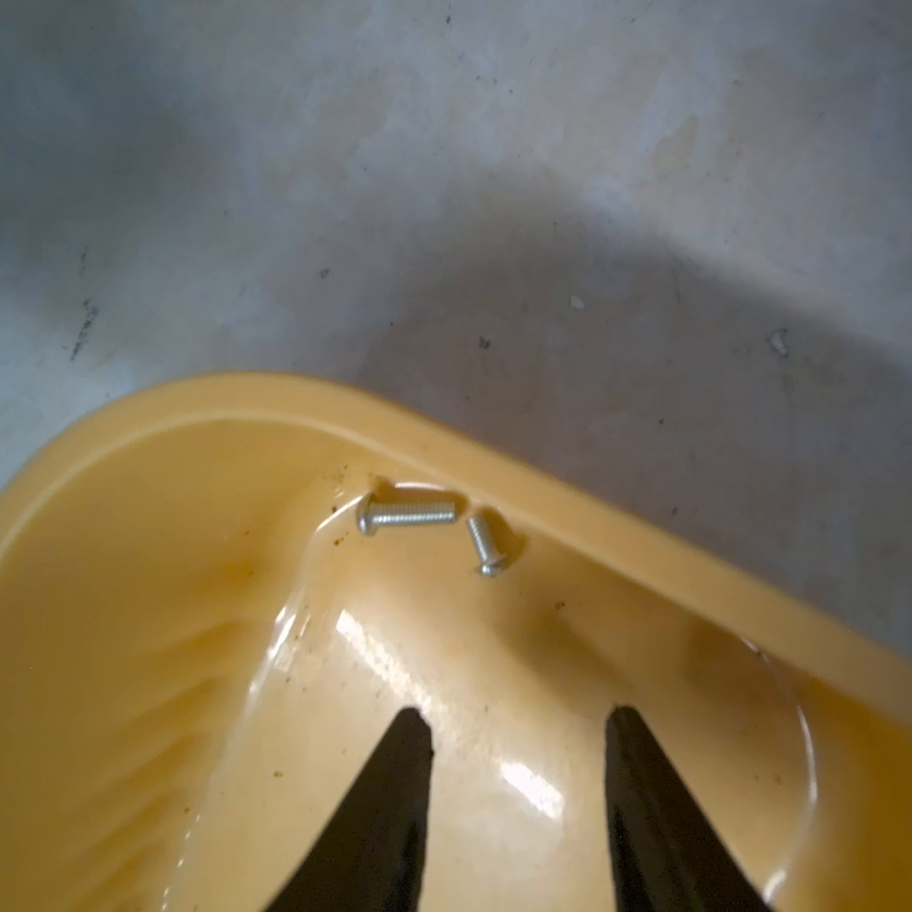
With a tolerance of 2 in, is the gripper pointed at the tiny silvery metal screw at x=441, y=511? yes
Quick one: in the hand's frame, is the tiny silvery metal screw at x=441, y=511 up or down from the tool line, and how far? 0.9 in up
